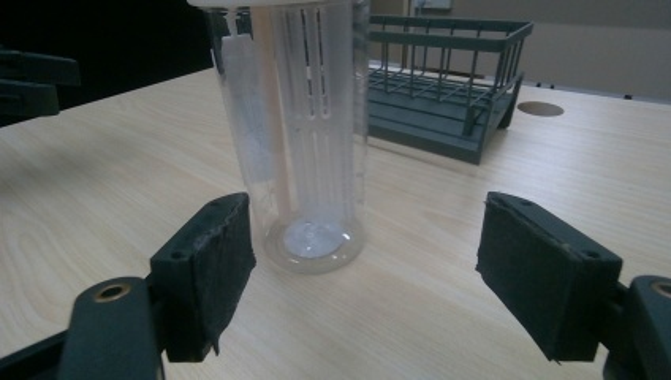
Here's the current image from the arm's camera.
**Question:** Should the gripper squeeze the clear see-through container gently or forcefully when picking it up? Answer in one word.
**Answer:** Gently

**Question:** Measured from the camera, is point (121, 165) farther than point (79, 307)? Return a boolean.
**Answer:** True

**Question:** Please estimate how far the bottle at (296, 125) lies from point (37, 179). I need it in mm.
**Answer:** 309

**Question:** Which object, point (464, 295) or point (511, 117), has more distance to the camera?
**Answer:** point (511, 117)

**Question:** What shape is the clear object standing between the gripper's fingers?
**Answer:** It is a tall, roughly cylindrical shape with a round base.

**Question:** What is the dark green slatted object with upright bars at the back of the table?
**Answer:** A dish rack

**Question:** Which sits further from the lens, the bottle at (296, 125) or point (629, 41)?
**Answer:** point (629, 41)

